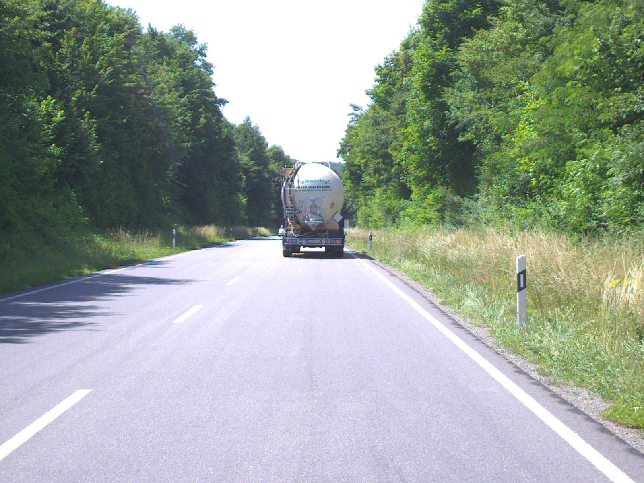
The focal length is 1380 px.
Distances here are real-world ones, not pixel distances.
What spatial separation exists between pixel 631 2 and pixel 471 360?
1972 cm

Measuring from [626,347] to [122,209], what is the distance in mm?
58057

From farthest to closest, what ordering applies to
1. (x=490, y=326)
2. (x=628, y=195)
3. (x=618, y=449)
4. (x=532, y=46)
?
(x=532, y=46), (x=628, y=195), (x=490, y=326), (x=618, y=449)

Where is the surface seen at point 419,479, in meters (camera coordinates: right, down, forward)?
(0.57, 1.39, 8.10)

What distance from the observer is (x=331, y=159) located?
54618 millimetres

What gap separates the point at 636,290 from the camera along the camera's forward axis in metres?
17.0

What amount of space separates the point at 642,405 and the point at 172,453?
14.5 ft

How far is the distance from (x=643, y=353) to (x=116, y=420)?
5.68 metres

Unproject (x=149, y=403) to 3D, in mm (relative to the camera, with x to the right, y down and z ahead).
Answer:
(-1412, 1320, 11293)

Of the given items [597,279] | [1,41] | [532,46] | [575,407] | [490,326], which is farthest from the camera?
[532,46]

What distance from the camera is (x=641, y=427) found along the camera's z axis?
1035cm

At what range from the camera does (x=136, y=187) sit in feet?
251

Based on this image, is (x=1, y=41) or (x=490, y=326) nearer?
(x=490, y=326)

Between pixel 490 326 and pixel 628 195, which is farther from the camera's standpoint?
pixel 628 195

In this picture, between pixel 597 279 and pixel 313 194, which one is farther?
pixel 313 194

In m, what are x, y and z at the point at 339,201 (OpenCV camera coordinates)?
(0.68, -1.56, 53.95)

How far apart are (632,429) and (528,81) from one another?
116 ft

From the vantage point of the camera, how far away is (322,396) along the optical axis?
1187cm

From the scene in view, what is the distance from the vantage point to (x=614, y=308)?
16.0 metres

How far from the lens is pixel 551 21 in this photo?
4002 cm

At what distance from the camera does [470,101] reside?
182 feet

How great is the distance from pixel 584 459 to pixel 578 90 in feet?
87.9

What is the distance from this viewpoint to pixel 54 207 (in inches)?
2223
